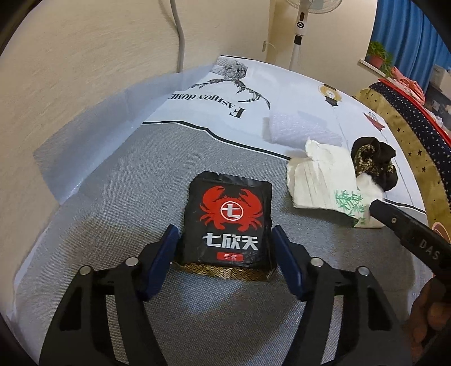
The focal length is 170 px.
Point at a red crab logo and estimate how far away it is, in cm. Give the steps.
Position in the image: (243, 210)
Edges: (199, 205), (262, 212)
Size in the image = sqrt((262 - 199)**2 + (212 - 205)**2) = 63 px
Physical size ~ 4.7 cm
Distance = focal length * physical size / size in the image = 170 * 4.7 / 63 = 12.7 cm
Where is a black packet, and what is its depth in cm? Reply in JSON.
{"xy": [226, 238], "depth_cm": 11.0}
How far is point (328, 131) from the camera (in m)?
0.209
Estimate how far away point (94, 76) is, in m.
0.109
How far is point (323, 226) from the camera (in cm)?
12.9
